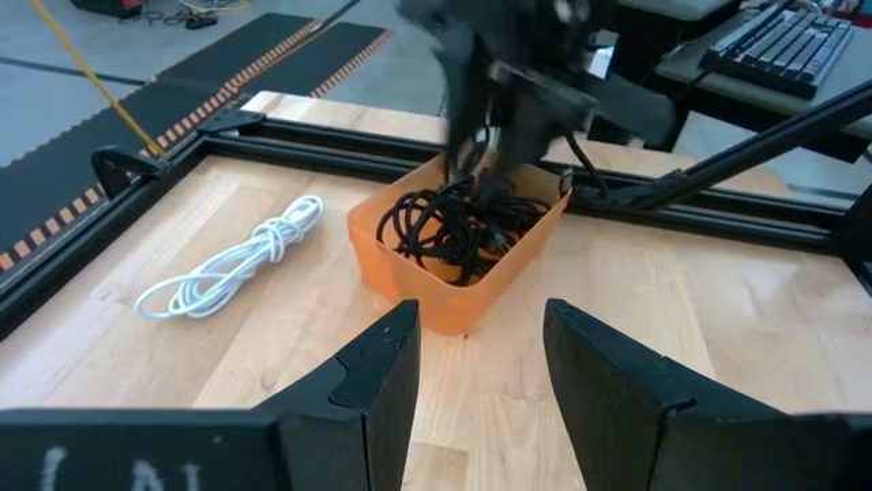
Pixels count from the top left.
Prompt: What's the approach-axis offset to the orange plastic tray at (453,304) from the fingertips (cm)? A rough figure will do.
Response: 19 cm

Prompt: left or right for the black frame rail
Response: Right

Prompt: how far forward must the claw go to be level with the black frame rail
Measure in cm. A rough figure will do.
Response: 35 cm

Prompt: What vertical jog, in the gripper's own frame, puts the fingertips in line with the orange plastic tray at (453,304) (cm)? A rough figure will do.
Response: 9 cm down

